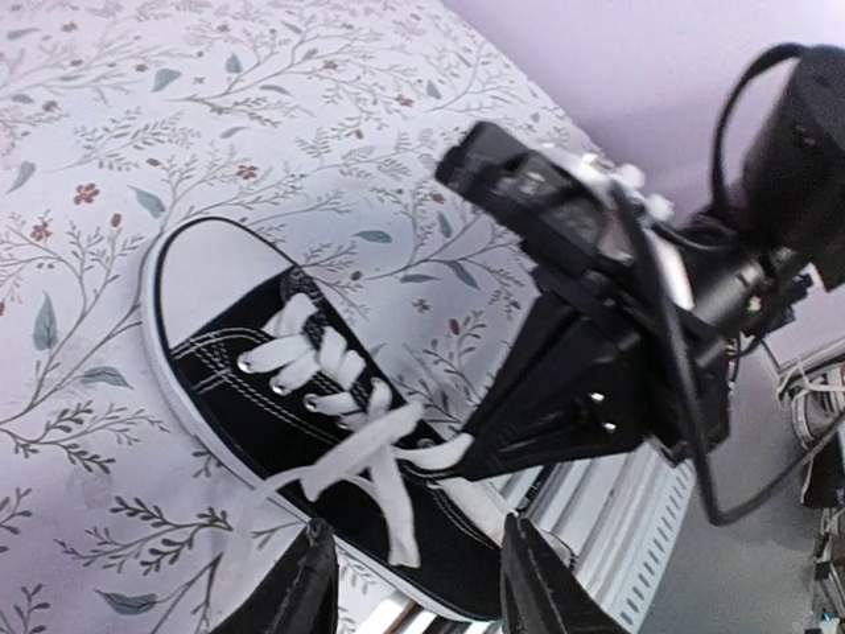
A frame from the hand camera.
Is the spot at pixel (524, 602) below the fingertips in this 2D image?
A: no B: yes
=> B
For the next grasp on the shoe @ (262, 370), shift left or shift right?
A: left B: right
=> A
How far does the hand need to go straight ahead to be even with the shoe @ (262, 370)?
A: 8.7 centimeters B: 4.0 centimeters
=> A
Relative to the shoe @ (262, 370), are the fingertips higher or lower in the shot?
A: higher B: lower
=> B
